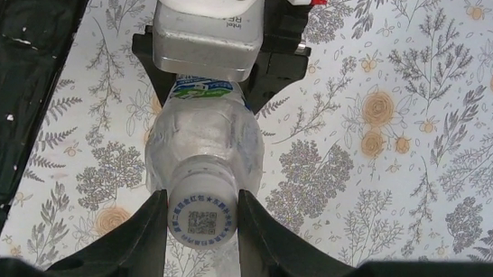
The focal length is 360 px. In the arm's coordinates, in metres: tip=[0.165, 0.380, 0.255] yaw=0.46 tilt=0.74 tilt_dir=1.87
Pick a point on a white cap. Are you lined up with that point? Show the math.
White cap: pixel (201, 214)
Where the gripper would land if lowered vertically: (203, 198)
Offset right in the image ≈ -0.003 m
Offset up in the image ≈ -0.001 m
Image right, in the arm's axes = (cos(yaw), sin(yaw)) = (cos(0.46), sin(0.46)) = (0.896, 0.444)
Image up, in the arm's axes = (-sin(yaw), cos(yaw)) = (-0.444, 0.896)
Move = offset right · image right + offset up · image up = -0.003 · (0.896, 0.444) + (-0.001) · (-0.444, 0.896) = (-0.002, -0.002) m
New position = tip + move = (0.165, 0.380) + (-0.002, -0.002) = (0.163, 0.378) m
Distance to move = √((-0.002)² + (-0.002)²) = 0.003 m
Lined up (within 0.02 m)? 0.003 < 0.02, so yes
